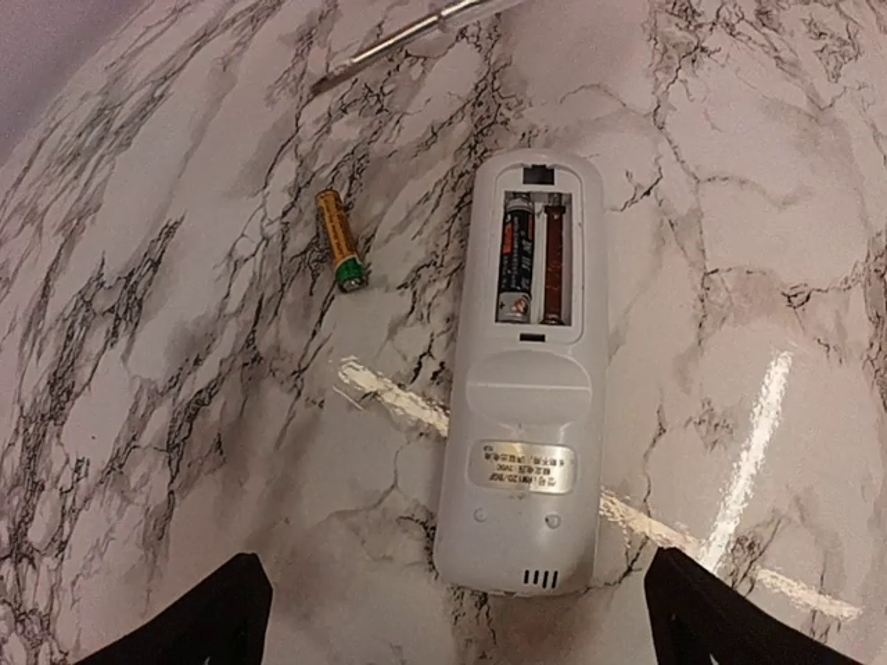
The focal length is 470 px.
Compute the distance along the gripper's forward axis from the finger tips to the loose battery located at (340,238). 9.8 centimetres along the approach axis.
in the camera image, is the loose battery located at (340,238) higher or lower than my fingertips The loose battery located at (340,238) is higher in the camera image.
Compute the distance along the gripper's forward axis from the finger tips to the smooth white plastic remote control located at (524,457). 3.1 centimetres along the approach axis.
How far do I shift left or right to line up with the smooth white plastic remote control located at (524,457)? Should be 1.7 centimetres to the right.
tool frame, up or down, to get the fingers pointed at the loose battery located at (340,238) It's up in the gripper's frame.
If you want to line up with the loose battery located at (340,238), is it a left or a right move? Left, that's it.
